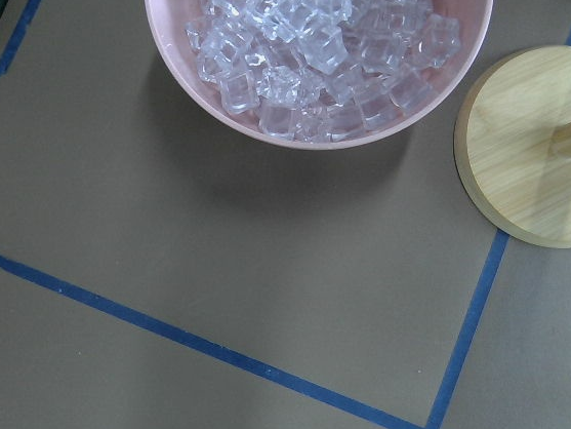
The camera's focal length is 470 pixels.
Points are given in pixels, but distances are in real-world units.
Please determine how far apart the spot at pixel 24,198 and the spot at pixel 98,296 are. Answer: 94 mm
What is the distance between the camera and the spot at pixel 568,188? Answer: 347 mm
At what distance from the camera does the spot at pixel 24,198 appear? Answer: 358 mm
I want to know how far the spot at pixel 446,424 is from the camera. Answer: 346 mm
Depth of the spot at pixel 211,173 from the viewer? Answer: 360 mm
